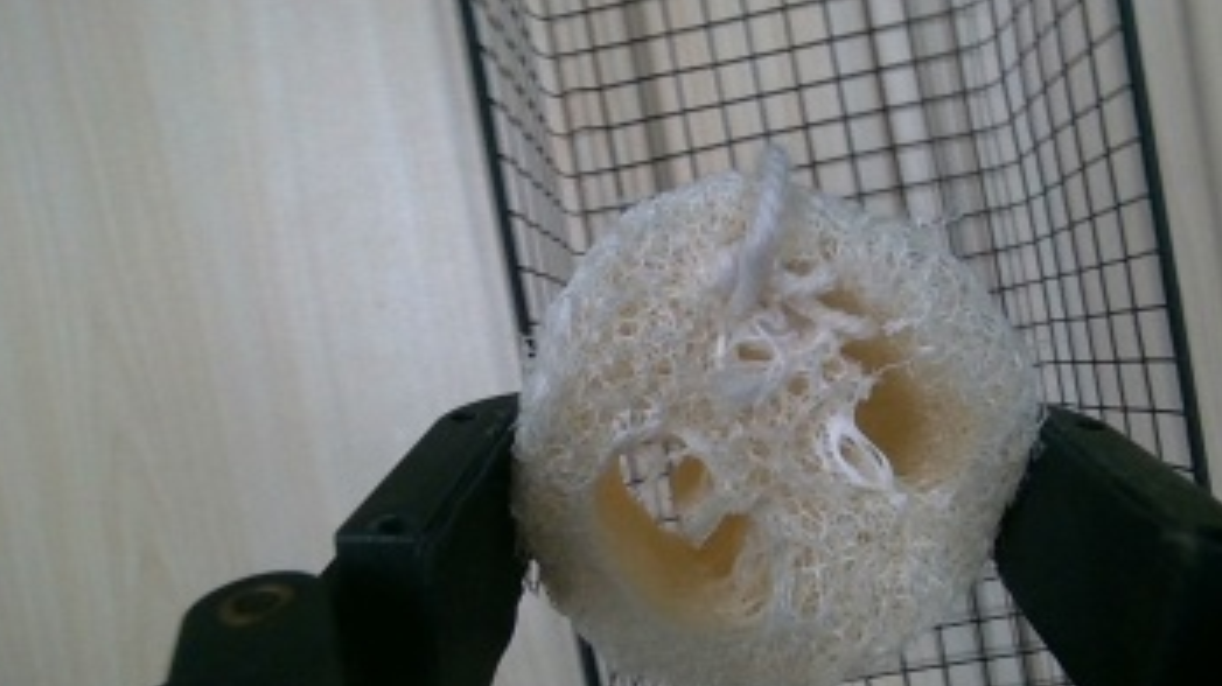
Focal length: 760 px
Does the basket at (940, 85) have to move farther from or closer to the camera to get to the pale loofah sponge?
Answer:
Closer
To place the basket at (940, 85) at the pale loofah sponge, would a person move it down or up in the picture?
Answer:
Down
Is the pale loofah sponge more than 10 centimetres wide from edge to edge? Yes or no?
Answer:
No
